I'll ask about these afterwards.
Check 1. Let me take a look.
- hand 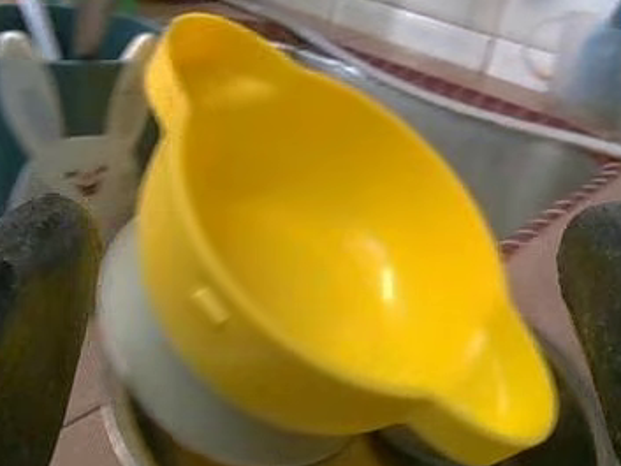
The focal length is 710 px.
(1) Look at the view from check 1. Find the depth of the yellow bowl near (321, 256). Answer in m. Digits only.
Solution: 0.230
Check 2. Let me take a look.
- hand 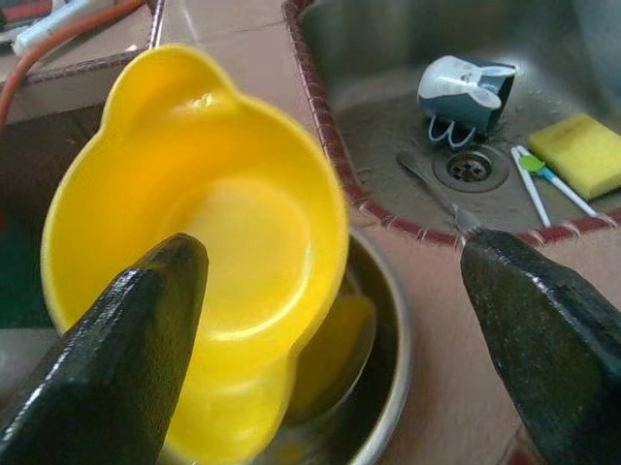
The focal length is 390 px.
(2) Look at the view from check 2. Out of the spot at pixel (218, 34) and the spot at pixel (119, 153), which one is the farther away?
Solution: spot at pixel (218, 34)
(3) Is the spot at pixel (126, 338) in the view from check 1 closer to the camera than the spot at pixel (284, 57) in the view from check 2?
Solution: Yes.
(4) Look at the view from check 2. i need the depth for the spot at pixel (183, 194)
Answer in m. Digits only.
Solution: 0.175
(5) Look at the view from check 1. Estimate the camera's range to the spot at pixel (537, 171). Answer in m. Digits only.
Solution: 0.550
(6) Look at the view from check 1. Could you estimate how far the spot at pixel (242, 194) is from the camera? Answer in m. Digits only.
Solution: 0.224
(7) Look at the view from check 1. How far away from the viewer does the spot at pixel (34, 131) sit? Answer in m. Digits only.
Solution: 0.218
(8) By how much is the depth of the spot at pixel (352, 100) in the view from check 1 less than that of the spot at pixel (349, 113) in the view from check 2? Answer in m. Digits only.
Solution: 0.306
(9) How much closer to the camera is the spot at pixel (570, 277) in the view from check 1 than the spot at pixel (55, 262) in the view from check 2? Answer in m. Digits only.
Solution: 0.046
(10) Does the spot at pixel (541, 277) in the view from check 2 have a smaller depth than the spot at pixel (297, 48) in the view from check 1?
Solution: Yes.
